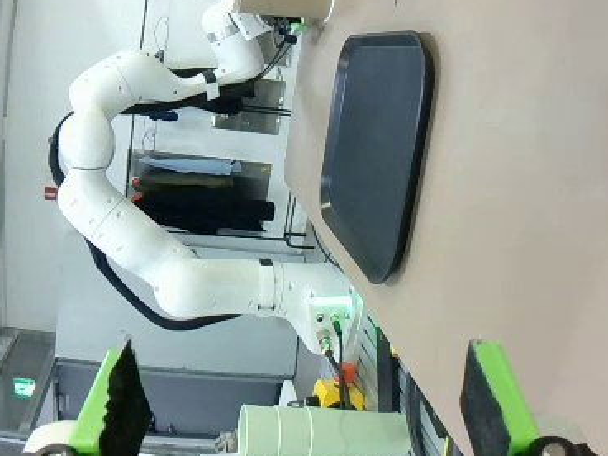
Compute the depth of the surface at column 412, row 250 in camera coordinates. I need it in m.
Roughly 0.564 metres
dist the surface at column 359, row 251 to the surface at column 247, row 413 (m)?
Roughly 0.304 metres
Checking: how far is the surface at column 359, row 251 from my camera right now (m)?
Roughly 0.700 metres
